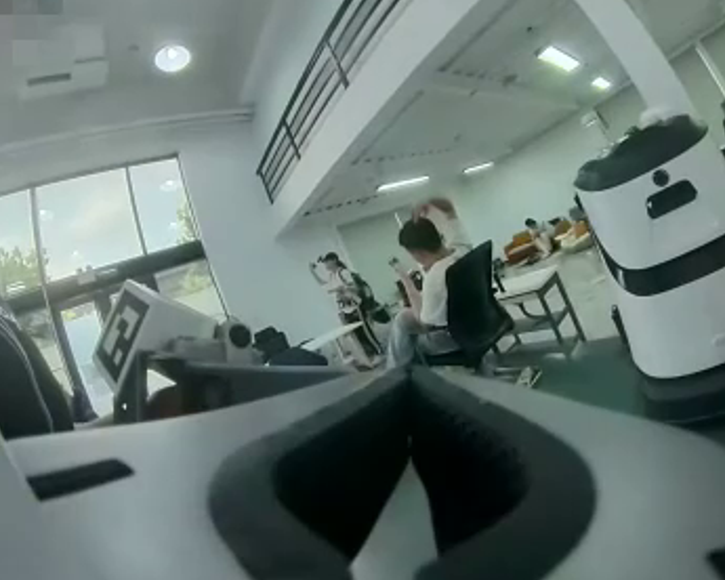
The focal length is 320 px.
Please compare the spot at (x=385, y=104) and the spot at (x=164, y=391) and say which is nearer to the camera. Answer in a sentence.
Comparing the spot at (x=385, y=104) with the spot at (x=164, y=391), the nearer to the camera is the spot at (x=164, y=391).
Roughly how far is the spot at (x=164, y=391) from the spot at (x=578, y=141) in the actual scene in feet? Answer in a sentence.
In the real scene, the spot at (x=164, y=391) and the spot at (x=578, y=141) are separated by 19.6 feet, point to point.
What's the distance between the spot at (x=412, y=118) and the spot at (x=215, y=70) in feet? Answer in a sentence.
The distance separating the spot at (x=412, y=118) and the spot at (x=215, y=70) is roughly 11.2 feet.
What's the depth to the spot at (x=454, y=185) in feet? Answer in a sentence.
The z-distance from the camera to the spot at (x=454, y=185) is 18.8 feet.
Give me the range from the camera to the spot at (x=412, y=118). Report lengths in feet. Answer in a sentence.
The distance between the camera and the spot at (x=412, y=118) comes out to 11.1 feet.
